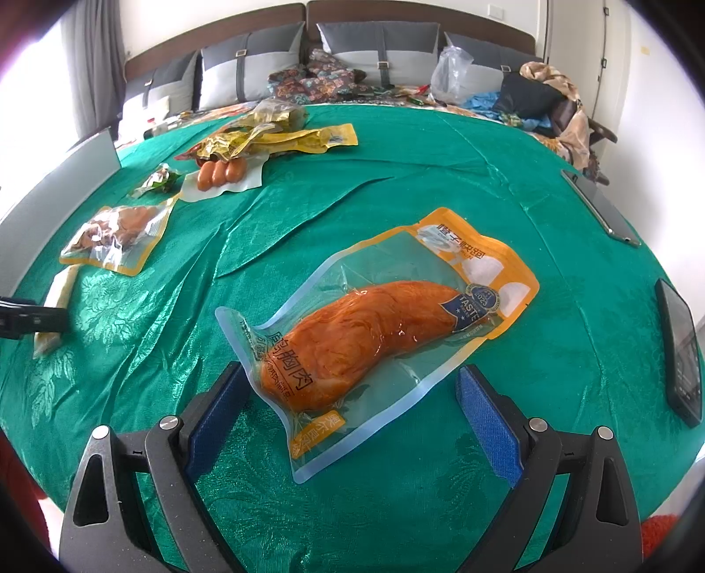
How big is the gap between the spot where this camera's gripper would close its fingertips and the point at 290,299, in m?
0.045

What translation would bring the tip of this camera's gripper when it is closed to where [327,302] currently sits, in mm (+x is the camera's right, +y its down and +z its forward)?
(-12, -31, 0)

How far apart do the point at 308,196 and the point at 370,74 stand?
3.785 feet

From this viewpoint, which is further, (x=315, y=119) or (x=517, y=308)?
(x=315, y=119)

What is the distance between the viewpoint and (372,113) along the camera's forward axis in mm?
429

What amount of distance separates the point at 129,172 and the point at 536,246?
0.592 m

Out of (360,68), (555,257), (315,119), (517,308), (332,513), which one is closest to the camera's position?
(332,513)

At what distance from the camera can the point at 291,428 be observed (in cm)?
9.2

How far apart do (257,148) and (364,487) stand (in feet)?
0.991

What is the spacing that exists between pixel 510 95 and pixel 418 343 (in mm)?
1300

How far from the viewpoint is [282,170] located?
9.86 inches

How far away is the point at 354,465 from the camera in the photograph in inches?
3.53

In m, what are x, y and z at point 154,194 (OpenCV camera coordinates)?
(-0.233, -0.116, 0.247)

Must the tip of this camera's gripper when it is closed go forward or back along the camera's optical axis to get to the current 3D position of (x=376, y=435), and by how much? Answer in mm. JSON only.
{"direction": "back", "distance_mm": 31}

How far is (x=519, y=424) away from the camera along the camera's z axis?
6.4 cm

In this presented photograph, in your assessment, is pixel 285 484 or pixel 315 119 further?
pixel 315 119

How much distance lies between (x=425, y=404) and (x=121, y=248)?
0.810 feet

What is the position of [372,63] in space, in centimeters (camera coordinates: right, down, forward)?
(10.3, -102.8, 90.0)

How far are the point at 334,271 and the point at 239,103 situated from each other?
53.44 inches

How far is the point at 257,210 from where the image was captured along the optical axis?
20.2 cm

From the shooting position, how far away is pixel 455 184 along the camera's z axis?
0.233m

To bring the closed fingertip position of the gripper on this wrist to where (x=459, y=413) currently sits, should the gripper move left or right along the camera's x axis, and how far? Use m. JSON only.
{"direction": "right", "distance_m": 0.046}

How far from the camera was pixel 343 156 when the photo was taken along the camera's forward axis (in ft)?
0.890

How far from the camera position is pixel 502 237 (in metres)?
0.181

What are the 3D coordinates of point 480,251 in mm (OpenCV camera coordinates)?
(82, -25, 156)

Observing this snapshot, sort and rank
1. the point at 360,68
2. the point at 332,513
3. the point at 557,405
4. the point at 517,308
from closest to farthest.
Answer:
1. the point at 332,513
2. the point at 557,405
3. the point at 517,308
4. the point at 360,68

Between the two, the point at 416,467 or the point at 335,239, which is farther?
the point at 335,239
